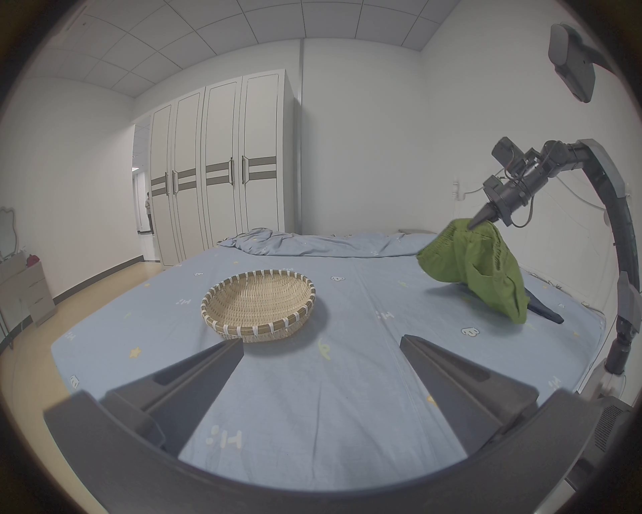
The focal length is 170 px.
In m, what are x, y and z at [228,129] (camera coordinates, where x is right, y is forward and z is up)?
(-0.801, 1.169, 1.099)

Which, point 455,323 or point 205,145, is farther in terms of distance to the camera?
point 205,145

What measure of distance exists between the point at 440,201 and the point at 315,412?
203.6 centimetres

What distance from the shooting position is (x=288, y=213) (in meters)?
1.56

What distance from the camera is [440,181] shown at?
5.040 ft

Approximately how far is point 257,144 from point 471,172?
5.796 ft

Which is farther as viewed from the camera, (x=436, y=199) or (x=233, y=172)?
(x=436, y=199)

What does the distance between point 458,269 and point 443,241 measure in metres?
0.09

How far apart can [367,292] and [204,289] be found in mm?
564

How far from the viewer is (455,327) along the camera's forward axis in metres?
0.35

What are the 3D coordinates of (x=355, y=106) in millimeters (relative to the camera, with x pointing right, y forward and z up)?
(376, 1523, 1656)

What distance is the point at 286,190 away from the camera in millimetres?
1449

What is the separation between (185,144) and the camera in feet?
3.85

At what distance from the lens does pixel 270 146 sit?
1.23 metres

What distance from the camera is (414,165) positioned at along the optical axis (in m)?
1.71

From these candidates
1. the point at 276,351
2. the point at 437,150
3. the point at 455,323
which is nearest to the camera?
the point at 276,351

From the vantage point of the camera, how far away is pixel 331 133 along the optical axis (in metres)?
1.63

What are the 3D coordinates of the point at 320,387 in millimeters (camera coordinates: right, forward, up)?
(-3, 241, -211)

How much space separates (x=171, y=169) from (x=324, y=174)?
157.3 centimetres

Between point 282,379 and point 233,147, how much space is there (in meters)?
1.64

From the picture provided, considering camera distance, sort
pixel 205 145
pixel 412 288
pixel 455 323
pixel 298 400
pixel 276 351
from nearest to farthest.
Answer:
pixel 298 400
pixel 276 351
pixel 455 323
pixel 412 288
pixel 205 145

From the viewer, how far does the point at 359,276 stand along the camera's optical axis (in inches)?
26.31

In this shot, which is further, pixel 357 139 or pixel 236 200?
pixel 357 139
